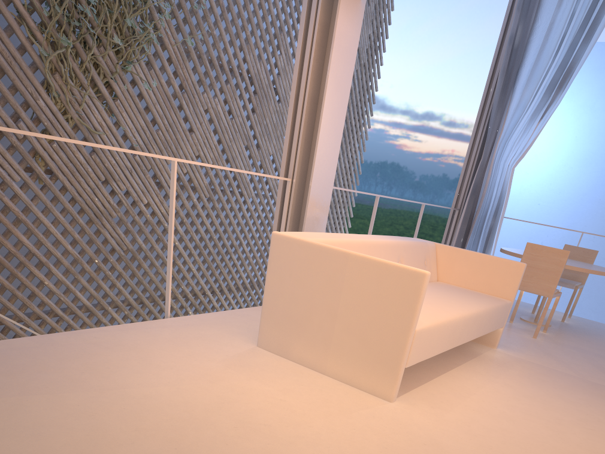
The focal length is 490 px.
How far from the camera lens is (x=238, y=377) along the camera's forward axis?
127 centimetres

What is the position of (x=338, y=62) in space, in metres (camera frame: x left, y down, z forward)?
(-0.12, -0.53, 2.07)

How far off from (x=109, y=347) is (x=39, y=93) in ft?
6.26

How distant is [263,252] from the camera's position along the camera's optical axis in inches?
190

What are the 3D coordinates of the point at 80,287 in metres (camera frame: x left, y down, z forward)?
(2.02, 0.52, 4.62)

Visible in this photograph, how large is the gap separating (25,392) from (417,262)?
1.50 m

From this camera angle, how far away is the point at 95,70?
3109 mm

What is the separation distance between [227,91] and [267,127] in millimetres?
552

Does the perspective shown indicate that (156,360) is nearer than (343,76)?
Yes

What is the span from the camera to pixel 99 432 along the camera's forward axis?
87 centimetres

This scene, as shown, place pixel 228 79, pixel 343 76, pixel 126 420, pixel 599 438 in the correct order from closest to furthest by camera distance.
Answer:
pixel 126 420, pixel 599 438, pixel 343 76, pixel 228 79

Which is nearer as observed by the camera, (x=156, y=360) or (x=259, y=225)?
(x=156, y=360)

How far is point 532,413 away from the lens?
4.45 ft

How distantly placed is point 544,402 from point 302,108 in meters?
1.35

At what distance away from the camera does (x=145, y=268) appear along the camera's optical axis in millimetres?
3505

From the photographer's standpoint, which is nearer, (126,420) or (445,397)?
(126,420)

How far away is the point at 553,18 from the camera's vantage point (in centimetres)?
341

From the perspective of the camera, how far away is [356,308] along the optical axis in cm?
134

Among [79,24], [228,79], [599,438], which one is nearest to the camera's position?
[599,438]

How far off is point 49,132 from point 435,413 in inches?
98.5

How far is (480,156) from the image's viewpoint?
363cm

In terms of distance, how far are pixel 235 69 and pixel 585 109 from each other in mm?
6945

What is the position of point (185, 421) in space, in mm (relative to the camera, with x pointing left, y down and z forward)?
(248, 385, 972)
